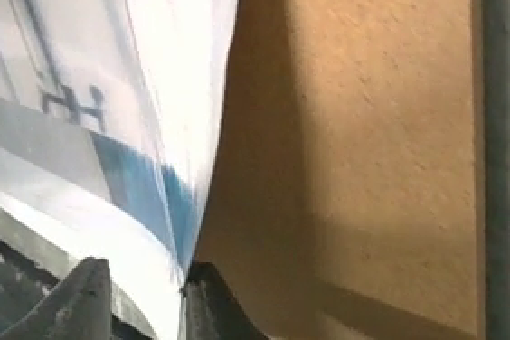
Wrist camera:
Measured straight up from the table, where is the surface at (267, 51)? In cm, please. 0.0 cm
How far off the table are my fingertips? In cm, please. 2.5 cm
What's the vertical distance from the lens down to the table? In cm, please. 8.7 cm
